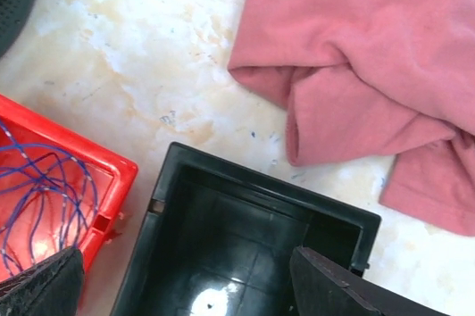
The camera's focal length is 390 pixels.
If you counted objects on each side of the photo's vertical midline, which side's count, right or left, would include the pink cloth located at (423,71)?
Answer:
right
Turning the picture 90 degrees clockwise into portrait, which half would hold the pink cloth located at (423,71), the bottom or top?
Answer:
bottom
